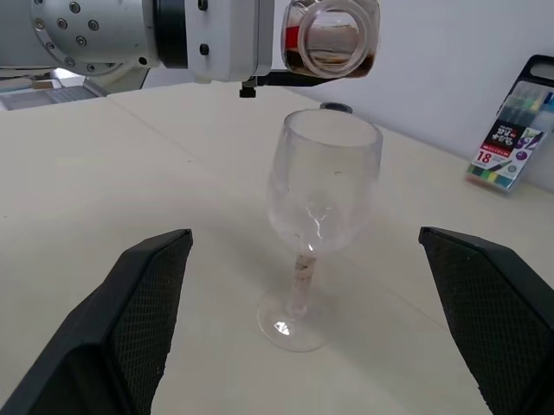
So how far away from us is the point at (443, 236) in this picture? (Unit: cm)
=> About 9.2 centimetres from the camera.
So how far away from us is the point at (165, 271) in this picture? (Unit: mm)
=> The point at (165, 271) sits about 80 millimetres away.
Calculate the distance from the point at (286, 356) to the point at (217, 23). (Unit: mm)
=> Straight line: 223 millimetres.
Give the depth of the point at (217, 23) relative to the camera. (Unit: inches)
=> 6.1 inches.
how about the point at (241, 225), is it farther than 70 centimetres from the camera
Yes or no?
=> No.
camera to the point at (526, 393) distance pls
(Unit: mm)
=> Around 61 millimetres.
